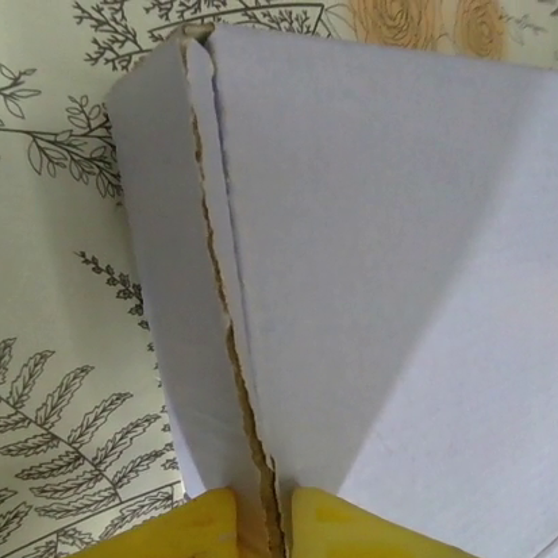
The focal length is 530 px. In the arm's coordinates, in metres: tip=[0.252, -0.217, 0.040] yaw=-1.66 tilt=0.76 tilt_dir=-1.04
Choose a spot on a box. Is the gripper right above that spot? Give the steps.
Box: pixel (427, 272)
Going straight down, the gripper lands at: (266, 517)
Offset right in the image ≈ 0.038 m
Offset up in the image ≈ 0.044 m
Image right, in the arm's axes = (cos(yaw), sin(yaw)) = (cos(-1.66), sin(-1.66)) = (-0.089, -0.996)
Image up, in the arm's axes = (-sin(yaw), cos(yaw)) = (0.996, -0.089)
Move = offset right × image right + offset up × image up = 0.038 × (-0.089, -0.996) + 0.044 × (0.996, -0.089) = (0.040, -0.042) m
New position = tip + move = (0.252, -0.217) + (0.040, -0.042) = (0.292, -0.259) m
Length of the move = √(0.040² + (-0.042)²) = 0.058 m
Lined up (within 0.02 m)? 0.058 ≥ 0.02, so no
